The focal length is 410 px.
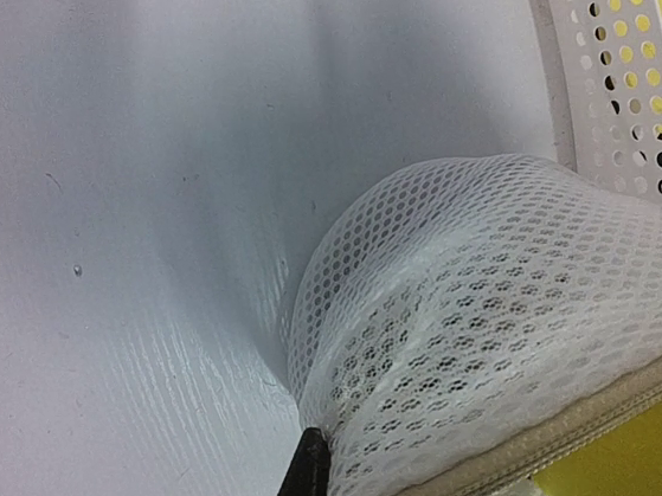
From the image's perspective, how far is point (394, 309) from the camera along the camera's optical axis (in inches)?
3.39

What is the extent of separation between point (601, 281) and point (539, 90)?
193mm

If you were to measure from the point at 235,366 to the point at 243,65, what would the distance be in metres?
0.135

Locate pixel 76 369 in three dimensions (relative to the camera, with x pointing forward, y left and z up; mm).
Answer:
(156, 118, -57)

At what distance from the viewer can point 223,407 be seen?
18.2cm

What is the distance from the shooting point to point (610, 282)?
62 millimetres

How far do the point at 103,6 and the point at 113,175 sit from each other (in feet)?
0.247

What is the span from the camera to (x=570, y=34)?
0.193 m

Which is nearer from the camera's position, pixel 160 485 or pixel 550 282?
pixel 550 282

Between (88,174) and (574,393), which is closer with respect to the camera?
(574,393)

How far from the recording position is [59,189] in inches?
5.61

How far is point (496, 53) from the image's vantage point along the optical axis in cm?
19.5

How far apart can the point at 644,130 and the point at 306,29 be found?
184 millimetres

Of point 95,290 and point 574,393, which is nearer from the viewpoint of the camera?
point 574,393

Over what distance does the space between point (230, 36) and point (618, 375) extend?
175mm

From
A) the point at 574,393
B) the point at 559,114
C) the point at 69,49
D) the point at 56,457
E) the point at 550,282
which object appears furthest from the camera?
the point at 559,114

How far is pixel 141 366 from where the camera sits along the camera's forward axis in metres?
0.166

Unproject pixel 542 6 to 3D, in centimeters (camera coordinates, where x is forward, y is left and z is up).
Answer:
(20.0, -13.5, 15.3)

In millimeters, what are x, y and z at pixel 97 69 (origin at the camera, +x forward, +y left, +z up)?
(138, 98, 74)

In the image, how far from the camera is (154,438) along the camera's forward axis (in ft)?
0.570

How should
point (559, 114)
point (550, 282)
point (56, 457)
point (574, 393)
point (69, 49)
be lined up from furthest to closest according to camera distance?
point (559, 114) > point (56, 457) > point (69, 49) > point (550, 282) > point (574, 393)

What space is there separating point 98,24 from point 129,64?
0.025 metres

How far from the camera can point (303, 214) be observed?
0.178 metres
